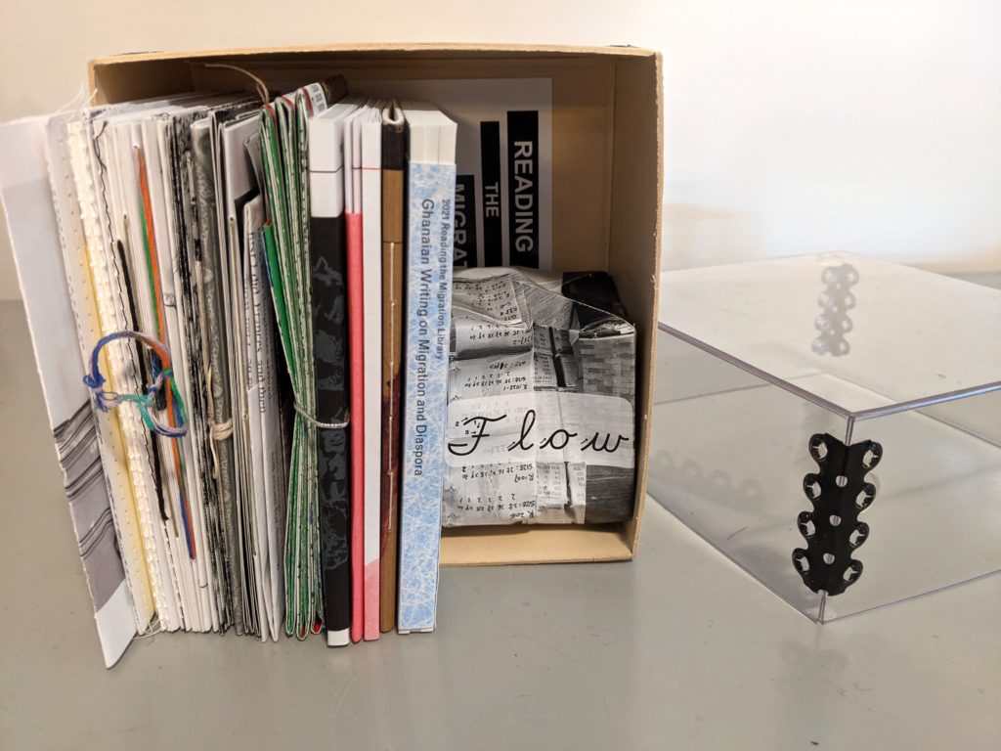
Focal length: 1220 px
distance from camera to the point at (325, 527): 43.0cm
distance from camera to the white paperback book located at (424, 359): 42.1cm
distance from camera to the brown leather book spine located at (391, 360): 41.9cm
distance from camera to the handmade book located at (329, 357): 41.1cm
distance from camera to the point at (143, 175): 39.4cm
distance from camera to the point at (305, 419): 42.1cm
